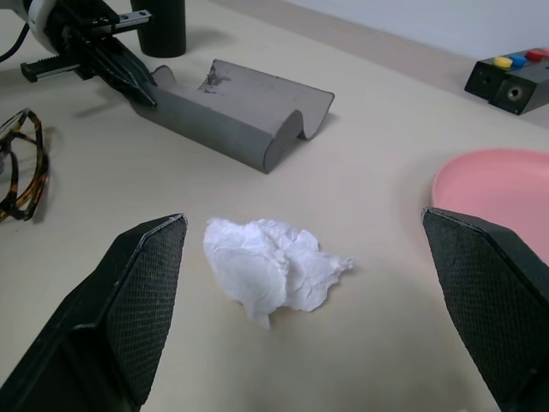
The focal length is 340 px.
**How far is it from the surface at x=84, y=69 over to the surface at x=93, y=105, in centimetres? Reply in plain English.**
The distance is about 3.7 centimeters.

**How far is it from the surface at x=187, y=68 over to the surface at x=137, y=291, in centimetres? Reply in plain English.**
The distance is about 41.4 centimeters.

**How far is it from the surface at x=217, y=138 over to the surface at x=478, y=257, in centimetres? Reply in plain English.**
The distance is about 22.8 centimeters.

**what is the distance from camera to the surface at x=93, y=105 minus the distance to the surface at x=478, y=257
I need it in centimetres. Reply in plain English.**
Close to 25.5 centimeters.

